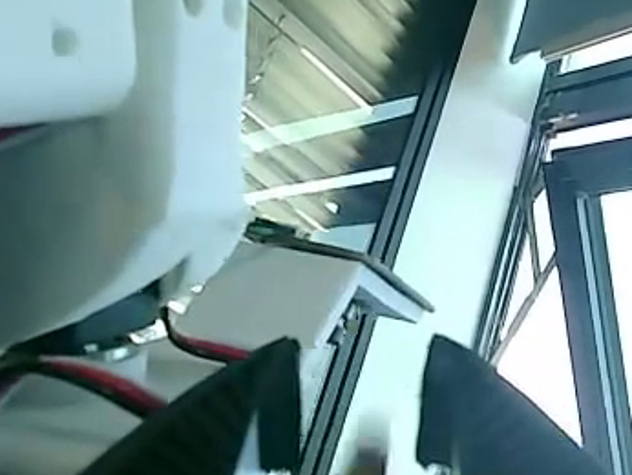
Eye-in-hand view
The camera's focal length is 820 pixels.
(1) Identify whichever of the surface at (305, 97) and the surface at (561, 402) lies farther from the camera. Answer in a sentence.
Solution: The surface at (561, 402) is farther.
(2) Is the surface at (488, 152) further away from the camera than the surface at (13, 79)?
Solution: yes
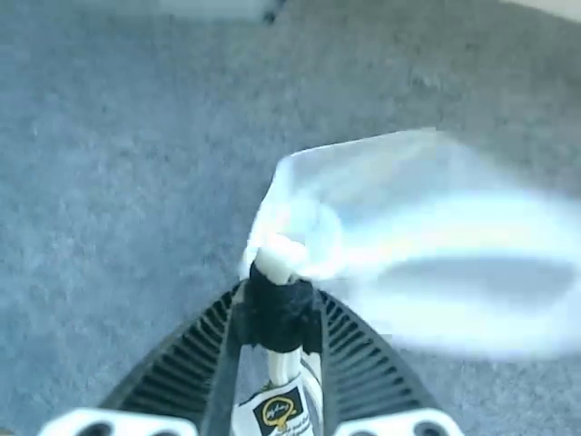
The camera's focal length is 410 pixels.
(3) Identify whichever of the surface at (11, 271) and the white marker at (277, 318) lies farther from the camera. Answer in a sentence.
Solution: The surface at (11, 271) is farther.
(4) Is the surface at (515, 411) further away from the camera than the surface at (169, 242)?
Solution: no
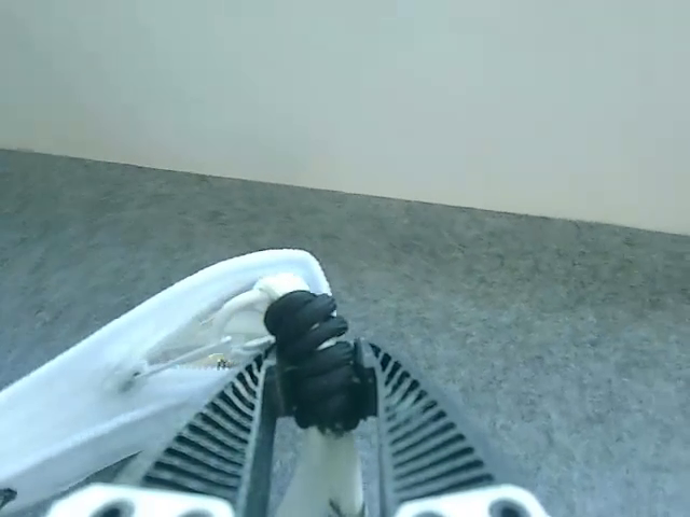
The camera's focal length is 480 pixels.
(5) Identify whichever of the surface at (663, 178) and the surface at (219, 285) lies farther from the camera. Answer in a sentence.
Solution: The surface at (663, 178) is farther.
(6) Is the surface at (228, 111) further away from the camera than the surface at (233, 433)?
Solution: yes
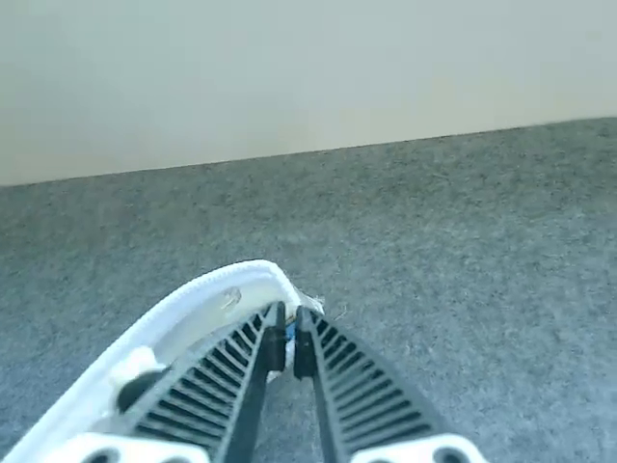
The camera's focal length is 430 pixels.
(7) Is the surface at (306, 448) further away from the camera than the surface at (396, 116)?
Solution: no
